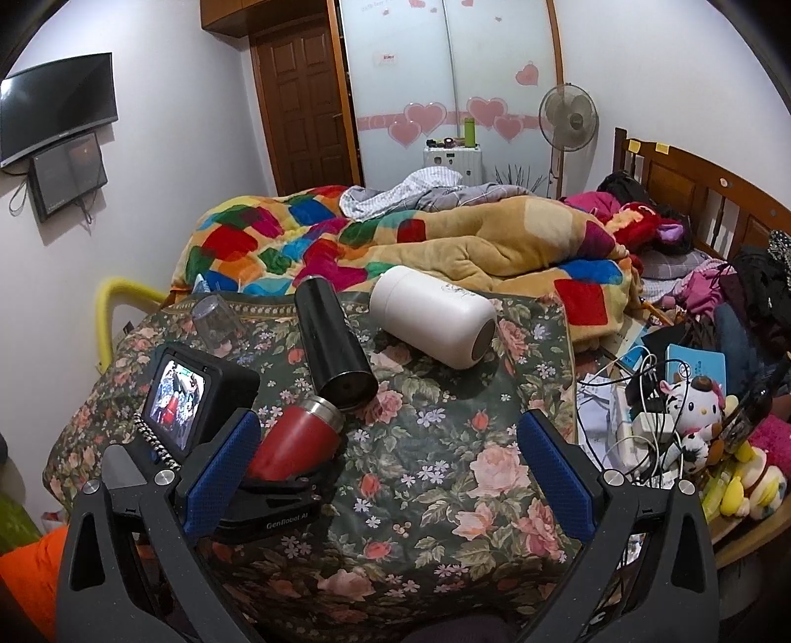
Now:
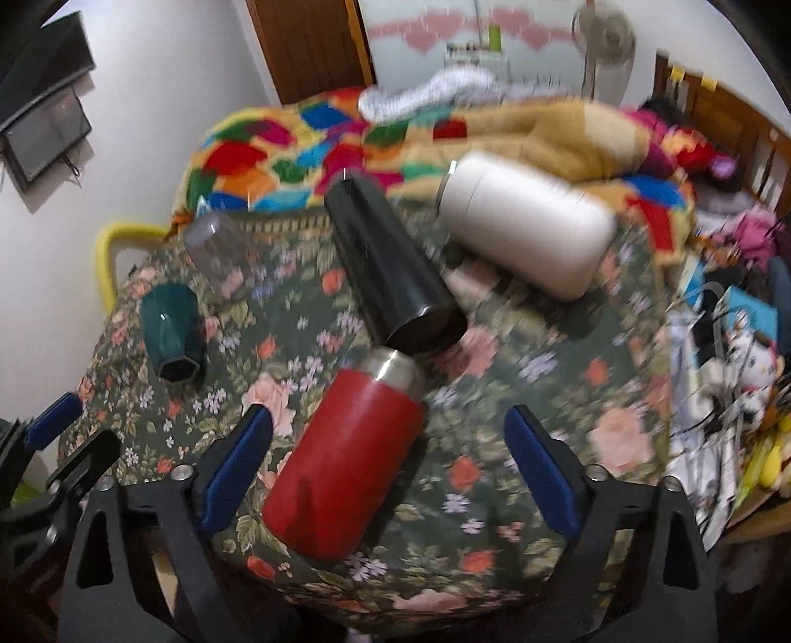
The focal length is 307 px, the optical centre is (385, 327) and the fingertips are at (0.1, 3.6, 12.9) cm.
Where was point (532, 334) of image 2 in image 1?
[431, 395]
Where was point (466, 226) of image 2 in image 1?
[385, 319]
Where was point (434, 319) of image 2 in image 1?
[355, 383]
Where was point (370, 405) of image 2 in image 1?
[303, 427]
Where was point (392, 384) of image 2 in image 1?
[319, 416]
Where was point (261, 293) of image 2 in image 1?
[244, 360]
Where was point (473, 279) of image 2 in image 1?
[392, 358]
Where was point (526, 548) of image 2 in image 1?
[416, 543]
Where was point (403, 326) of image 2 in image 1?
[328, 382]
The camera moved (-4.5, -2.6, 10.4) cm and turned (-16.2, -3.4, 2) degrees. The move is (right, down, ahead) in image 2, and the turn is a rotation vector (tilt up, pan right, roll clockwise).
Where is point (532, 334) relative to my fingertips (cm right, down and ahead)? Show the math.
Same point in image 1: (431, 395)
Lens distortion: too large to triangulate
Depth: about 21.4 cm
Right of the camera: about 11.2 cm
Down from the camera: about 0.6 cm
From the fingertips = (right, down, depth) - fingertips = (11.2, 0.6, 21.4) - (0.1, 3.6, 12.9) = (11.1, -3.0, 8.5) cm
Between the fingers? no
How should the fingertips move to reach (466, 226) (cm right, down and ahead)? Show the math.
Same point in image 1: (385, 319)
Lens distortion: too large to triangulate
Depth: about 22.7 cm
Right of the camera: about 6.4 cm
Down from the camera: about -7.9 cm
From the fingertips = (right, down, depth) - fingertips = (6.4, -7.9, 22.7) - (0.1, 3.6, 12.9) = (6.3, -11.5, 9.8) cm
Between the fingers? no
